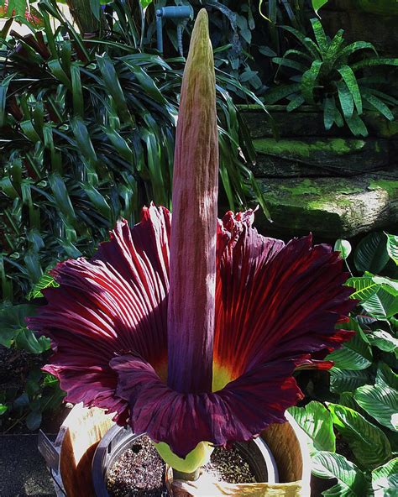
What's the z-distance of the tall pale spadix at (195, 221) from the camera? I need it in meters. Roughly 2.115 m
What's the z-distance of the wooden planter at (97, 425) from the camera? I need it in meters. Roughly 2.496 m
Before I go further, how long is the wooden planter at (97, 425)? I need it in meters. Roughly 0.815 m
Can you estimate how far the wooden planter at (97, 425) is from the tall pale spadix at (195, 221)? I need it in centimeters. Roughly 79.8 cm
